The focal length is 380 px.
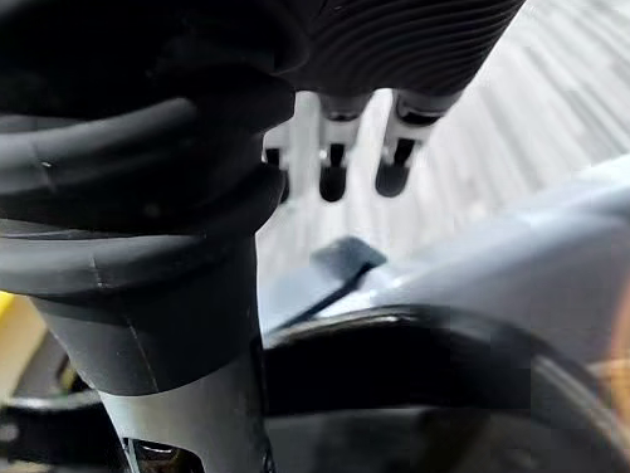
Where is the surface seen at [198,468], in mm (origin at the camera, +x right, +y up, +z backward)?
(-27, -55, -87)

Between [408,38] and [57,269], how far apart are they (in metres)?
0.086

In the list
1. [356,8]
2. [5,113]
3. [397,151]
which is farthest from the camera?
[397,151]

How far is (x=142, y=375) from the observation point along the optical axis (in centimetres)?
7.4

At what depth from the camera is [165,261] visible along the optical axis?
2.47 inches

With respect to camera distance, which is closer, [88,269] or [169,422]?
[88,269]

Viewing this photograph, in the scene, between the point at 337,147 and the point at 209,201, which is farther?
the point at 337,147

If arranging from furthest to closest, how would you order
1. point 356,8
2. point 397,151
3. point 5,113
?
point 397,151 > point 356,8 > point 5,113

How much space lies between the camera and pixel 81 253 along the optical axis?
5.9 centimetres

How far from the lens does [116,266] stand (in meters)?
0.060

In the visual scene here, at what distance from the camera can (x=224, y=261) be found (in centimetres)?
7.3

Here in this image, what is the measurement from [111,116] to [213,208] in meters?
0.022

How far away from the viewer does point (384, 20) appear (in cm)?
8.2

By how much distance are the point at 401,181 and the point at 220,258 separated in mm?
140

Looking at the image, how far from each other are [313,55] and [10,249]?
77 mm

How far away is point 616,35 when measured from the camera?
91.4 centimetres

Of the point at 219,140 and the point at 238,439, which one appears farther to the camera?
the point at 238,439

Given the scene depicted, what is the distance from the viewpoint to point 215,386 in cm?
8.3

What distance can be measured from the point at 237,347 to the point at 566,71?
42.96 inches

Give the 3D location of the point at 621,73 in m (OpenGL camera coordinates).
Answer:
(0.639, 0.341, -0.863)

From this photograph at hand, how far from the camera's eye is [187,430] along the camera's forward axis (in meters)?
0.083

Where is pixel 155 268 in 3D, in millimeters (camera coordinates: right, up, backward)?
(-27, -5, -62)

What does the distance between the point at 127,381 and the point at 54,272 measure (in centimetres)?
2.9
